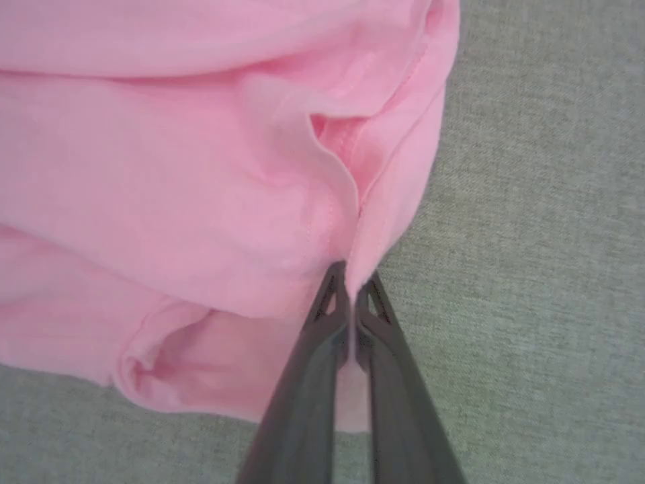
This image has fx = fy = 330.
The scene depth at the point at (618, 158) is 109 mm.
The scene depth at the point at (568, 67) is 114 mm.
The scene depth at the point at (10, 181) is 113 mm.
The scene depth at the point at (253, 351) is 110 mm.
